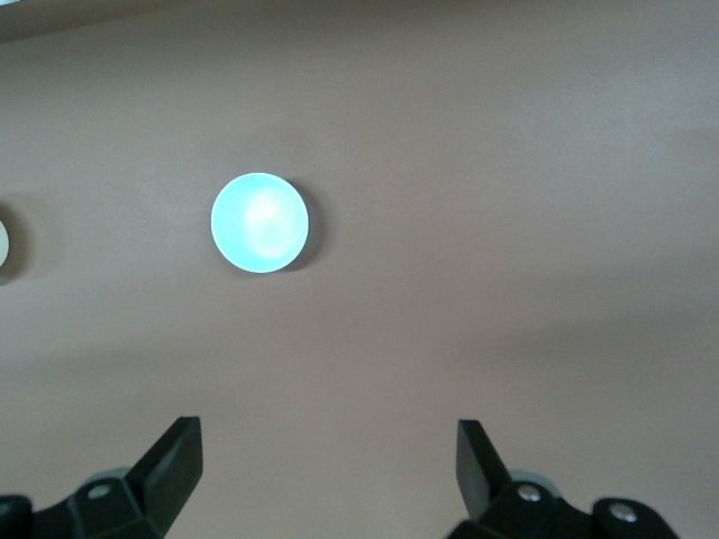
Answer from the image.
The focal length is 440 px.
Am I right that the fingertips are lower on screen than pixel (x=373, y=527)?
No.
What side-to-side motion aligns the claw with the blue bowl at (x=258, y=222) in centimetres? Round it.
Left 12 centimeters.
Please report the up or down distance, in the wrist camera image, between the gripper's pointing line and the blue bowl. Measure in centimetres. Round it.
Up 8 centimeters.
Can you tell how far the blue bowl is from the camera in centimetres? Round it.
Roughly 56 centimeters.
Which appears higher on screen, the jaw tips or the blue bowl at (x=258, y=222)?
The blue bowl at (x=258, y=222).
